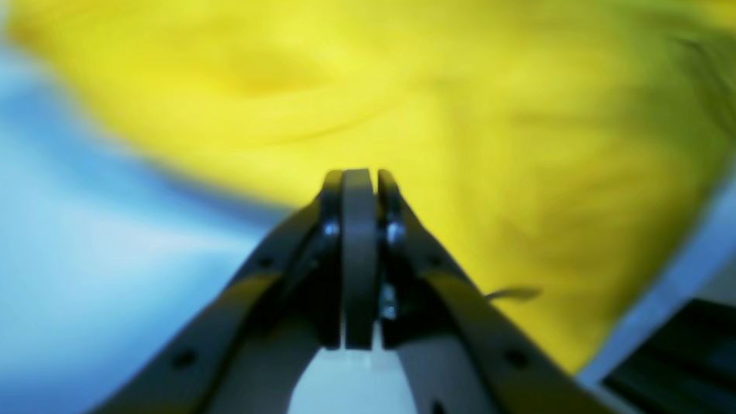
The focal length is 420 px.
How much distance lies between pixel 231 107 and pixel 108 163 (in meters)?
0.06

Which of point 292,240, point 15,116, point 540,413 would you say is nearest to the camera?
point 540,413

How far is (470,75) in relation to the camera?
0.636 feet

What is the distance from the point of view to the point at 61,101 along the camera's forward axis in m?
0.17

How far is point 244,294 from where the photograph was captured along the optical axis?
0.07 metres

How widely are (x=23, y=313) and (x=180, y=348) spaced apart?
0.16 metres

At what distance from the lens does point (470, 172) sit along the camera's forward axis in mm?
191

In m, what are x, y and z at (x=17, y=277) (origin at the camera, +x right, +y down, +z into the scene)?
(-0.147, 0.029, 0.168)

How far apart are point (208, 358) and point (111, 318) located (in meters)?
0.14

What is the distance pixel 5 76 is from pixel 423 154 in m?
0.18

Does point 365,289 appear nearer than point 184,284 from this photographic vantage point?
Yes

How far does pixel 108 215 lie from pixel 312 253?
0.403ft

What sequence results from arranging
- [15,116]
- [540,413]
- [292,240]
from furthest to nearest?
[15,116] → [292,240] → [540,413]

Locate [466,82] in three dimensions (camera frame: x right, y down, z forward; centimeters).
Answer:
(4.4, -5.6, 19.3)

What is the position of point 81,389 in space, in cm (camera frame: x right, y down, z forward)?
(-12.1, 7.7, 16.9)

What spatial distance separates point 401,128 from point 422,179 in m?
0.02

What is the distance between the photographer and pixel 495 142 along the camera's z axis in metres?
0.19

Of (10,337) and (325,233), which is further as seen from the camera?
(10,337)

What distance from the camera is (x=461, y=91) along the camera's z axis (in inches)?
7.59

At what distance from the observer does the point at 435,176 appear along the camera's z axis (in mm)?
188

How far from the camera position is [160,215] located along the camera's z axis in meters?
0.17

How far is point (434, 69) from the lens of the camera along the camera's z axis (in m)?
0.19
